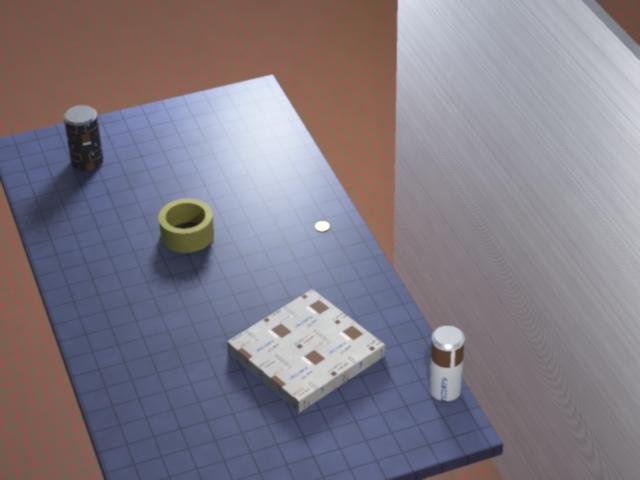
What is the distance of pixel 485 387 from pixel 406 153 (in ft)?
1.868

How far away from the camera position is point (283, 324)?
102.75 inches

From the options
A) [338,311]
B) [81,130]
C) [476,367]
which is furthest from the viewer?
[476,367]

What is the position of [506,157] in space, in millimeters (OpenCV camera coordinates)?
(363, -160, 2894)

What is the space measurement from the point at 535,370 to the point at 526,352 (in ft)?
0.145

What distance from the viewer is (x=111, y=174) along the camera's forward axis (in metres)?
2.985

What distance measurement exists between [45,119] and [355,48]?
99.8 centimetres

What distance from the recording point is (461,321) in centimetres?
338.1

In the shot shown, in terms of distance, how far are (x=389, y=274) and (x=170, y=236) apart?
0.416 meters

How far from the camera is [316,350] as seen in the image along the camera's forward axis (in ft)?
8.399

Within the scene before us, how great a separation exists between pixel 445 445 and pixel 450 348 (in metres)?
0.161

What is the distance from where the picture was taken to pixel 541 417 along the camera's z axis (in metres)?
3.062

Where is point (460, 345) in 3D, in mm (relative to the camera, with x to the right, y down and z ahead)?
(229, 172, 2422)

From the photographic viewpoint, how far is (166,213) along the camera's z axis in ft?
9.243

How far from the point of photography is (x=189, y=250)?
2800 millimetres

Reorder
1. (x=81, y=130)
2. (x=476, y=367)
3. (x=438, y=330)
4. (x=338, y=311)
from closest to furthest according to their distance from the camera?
(x=438, y=330), (x=338, y=311), (x=81, y=130), (x=476, y=367)

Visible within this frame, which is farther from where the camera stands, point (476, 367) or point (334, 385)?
point (476, 367)

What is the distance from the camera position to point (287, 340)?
2580 millimetres

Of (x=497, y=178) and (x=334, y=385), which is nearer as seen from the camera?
(x=334, y=385)

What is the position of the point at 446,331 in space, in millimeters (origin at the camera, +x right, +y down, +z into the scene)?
(207, 150, 2440)

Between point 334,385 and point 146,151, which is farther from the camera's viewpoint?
point 146,151

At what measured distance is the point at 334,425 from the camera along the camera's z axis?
2.469 metres

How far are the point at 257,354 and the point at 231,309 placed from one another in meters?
0.155
